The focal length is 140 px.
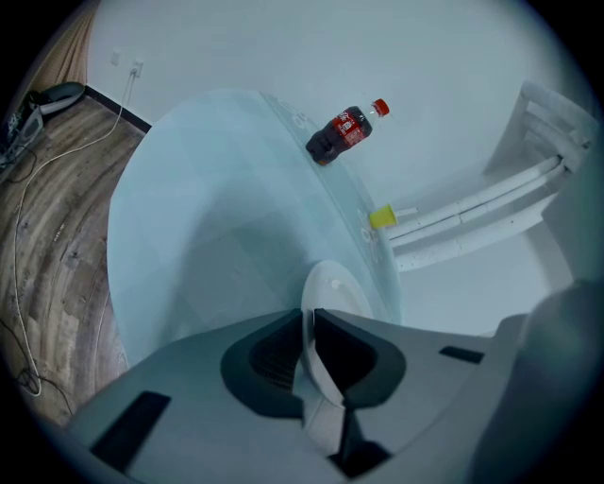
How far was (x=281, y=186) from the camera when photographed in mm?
147

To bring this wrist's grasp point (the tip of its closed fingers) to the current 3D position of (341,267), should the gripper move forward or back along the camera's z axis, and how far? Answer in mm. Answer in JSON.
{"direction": "forward", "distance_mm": 42}

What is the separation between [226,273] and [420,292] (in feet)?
2.958

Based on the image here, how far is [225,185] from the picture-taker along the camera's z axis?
95 millimetres

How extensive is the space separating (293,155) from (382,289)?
0.338 m

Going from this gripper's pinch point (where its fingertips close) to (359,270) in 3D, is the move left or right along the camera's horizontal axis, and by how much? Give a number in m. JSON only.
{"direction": "right", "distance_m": 0.084}

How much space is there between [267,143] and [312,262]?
0.511 feet

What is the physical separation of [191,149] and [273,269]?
11.2cm

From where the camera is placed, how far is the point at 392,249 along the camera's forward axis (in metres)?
0.619

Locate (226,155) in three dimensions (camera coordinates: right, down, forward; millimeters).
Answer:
(-67, -76, 104)

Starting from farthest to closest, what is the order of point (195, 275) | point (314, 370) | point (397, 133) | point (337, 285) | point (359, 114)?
1. point (397, 133)
2. point (359, 114)
3. point (337, 285)
4. point (314, 370)
5. point (195, 275)

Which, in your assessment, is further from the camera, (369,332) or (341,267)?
(341,267)

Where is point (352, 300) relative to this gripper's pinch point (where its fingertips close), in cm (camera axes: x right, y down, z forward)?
(4.9, 1.5, 4.8)

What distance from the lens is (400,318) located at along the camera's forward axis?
391mm

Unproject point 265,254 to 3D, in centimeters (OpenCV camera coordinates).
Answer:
(-2.9, 0.9, 10.5)

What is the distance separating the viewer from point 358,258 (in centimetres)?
24.4

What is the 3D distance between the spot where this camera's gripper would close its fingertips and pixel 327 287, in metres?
0.036

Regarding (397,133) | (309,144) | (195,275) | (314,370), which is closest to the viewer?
(195,275)

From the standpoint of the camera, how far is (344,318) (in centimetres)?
9.2

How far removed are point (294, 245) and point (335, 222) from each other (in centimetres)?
11.0

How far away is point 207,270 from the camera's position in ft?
0.230

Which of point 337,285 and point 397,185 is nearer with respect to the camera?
point 337,285

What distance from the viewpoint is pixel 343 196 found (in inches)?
11.77

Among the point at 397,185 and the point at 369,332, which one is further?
the point at 397,185

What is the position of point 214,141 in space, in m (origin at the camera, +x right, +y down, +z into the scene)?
(-0.078, -0.088, 0.097)

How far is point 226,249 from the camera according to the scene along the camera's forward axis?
0.083 m

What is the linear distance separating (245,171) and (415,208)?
51.0cm
